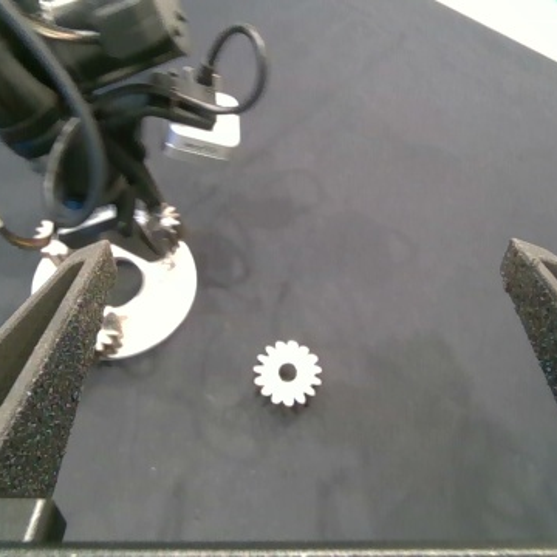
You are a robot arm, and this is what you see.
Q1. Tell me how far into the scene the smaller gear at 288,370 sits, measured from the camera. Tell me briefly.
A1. Depth: 16 inches.

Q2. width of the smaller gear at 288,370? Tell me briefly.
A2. About 2 inches across.

